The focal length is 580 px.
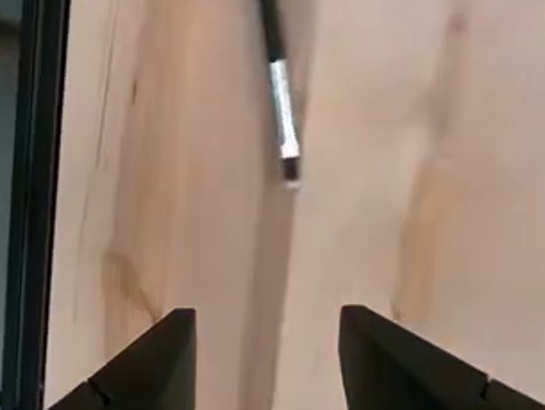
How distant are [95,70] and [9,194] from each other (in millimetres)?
65

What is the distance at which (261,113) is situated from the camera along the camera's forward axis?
0.191 meters

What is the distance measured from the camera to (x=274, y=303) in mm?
191

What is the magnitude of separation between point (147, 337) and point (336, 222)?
0.105 metres

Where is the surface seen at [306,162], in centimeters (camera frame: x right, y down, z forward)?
(1.0, -1.3, 18.7)

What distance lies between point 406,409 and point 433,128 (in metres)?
0.113

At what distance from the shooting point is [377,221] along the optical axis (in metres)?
0.180

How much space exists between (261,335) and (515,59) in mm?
112

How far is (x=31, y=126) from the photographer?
220mm

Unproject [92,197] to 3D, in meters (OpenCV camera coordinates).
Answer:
(-0.068, -0.003, 0.213)

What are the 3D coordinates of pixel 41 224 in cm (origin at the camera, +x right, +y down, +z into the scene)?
(-9.1, 0.8, 22.1)

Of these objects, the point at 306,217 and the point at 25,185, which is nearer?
the point at 306,217

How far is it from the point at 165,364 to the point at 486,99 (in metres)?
0.129

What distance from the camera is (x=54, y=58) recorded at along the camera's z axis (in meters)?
0.216

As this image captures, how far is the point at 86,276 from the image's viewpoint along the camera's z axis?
0.707 ft

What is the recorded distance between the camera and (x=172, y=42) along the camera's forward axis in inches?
7.92

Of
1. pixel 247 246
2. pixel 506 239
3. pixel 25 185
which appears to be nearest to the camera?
pixel 506 239

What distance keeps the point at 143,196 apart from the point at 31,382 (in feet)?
0.303

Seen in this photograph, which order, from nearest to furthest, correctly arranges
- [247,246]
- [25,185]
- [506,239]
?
[506,239] < [247,246] < [25,185]

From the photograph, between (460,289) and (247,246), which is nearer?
(460,289)

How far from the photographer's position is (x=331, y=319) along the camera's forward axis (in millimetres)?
185

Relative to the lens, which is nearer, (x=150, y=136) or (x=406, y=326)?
(x=406, y=326)

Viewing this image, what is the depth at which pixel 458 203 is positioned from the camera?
0.173 metres
